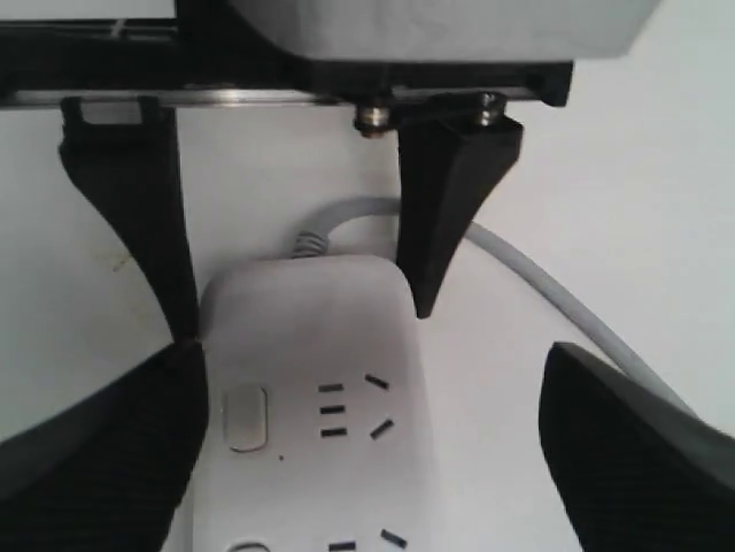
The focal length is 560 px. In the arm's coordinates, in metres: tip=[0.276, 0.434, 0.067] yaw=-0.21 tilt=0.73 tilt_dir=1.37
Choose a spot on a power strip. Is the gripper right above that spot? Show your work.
Power strip: at (317, 457)
Spot straight below the gripper: (368, 432)
Gap right in the picture ~ -0.015 m
Gap up in the picture ~ -0.007 m
Picture right, in the arm's axes = (cos(yaw), sin(yaw)) = (cos(-0.21), sin(-0.21)) = (0.978, -0.208)
Picture up, in the arm's axes = (-sin(yaw), cos(yaw)) = (0.208, 0.978)
Move = gap right * picture right + gap up * picture up = -0.015 * (0.978, -0.208) + (-0.007) * (0.208, 0.978) = (-0.016, -0.004) m
New position = tip + move = (0.276, 0.434) + (-0.016, -0.004) = (0.260, 0.430) m
Distance to move = sqrt((-0.016)**2 + (-0.004)**2) = 0.016 m
Lined up (within 0.02 m)? 0.016 < 0.02, so yes
